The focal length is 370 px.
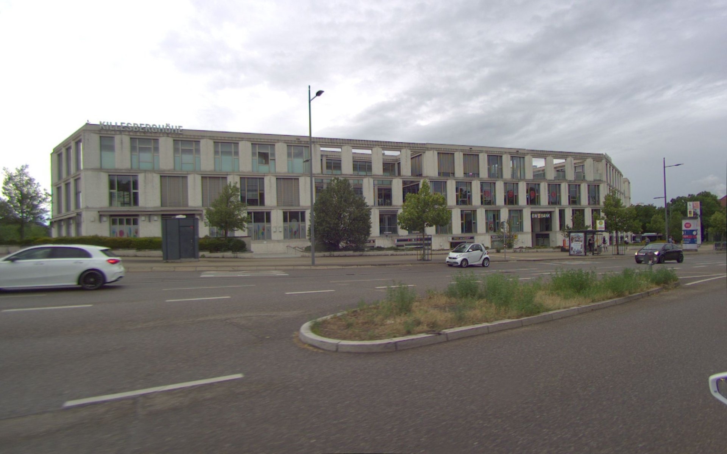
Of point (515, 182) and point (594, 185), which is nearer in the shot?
point (515, 182)

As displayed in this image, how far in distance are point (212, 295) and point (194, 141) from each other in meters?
39.6

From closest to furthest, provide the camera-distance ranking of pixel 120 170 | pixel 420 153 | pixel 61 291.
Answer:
pixel 61 291 < pixel 120 170 < pixel 420 153

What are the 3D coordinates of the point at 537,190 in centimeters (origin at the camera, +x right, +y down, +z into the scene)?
(2724, -605, 5914)

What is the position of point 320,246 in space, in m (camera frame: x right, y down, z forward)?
(-4.11, 1.50, 33.78)

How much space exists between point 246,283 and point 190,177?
34470mm

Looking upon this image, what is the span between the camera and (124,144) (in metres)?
40.3

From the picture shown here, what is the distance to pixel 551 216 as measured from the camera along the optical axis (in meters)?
60.3

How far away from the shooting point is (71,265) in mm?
11738

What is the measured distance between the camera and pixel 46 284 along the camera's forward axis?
12.6 metres

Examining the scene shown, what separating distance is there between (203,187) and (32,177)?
16974mm

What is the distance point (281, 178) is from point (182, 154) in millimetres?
11252

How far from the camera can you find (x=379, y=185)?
200 ft

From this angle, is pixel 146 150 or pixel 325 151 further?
pixel 325 151

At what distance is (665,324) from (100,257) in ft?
48.8

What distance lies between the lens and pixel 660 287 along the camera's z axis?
10.6 meters

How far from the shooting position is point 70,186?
42.3 meters

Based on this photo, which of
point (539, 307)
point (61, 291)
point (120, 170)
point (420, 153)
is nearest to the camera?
point (539, 307)

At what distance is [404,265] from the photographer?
2227 cm

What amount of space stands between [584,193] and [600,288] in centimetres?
6211

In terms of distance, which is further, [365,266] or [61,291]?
[365,266]

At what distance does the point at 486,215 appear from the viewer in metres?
56.1

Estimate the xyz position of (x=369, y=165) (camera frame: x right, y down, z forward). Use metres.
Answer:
(0.51, -10.10, 60.81)
